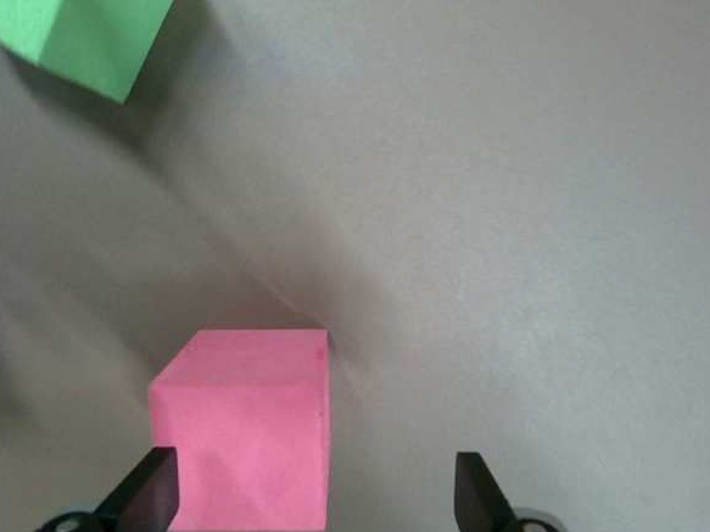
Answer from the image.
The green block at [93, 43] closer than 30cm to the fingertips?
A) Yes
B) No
A) Yes
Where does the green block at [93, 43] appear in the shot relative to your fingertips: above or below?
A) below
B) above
B) above
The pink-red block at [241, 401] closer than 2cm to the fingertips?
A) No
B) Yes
A) No
